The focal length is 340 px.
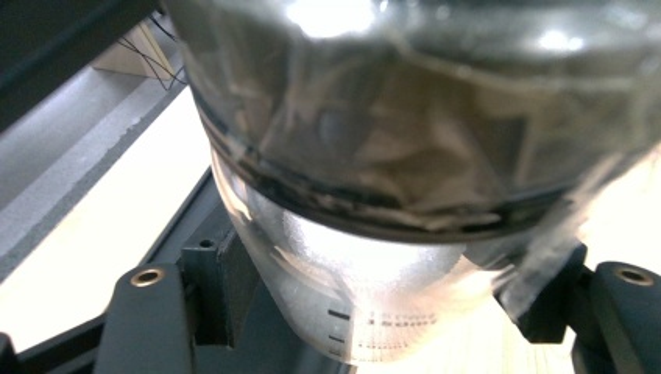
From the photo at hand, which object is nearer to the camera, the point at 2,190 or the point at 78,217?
the point at 78,217

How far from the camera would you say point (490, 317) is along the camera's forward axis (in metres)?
0.221

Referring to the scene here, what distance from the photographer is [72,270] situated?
0.941ft

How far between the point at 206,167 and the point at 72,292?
150mm

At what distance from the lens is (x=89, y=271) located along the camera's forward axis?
28.4 cm

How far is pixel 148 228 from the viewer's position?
0.302 m

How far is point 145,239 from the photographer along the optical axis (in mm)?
295

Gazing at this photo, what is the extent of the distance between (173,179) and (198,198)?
38mm

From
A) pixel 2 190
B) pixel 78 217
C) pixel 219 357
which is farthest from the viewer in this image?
pixel 2 190

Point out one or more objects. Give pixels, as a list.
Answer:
- jar (374, 234)

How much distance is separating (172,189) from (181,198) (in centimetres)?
1.8

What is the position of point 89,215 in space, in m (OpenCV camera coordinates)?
(-0.231, 0.027, 0.321)

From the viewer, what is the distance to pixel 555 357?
20.2 cm

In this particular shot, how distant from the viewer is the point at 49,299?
0.896 feet

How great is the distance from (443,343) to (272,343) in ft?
0.372

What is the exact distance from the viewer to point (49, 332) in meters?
0.256

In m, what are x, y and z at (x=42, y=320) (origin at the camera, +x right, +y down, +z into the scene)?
(-0.226, 0.104, 0.263)
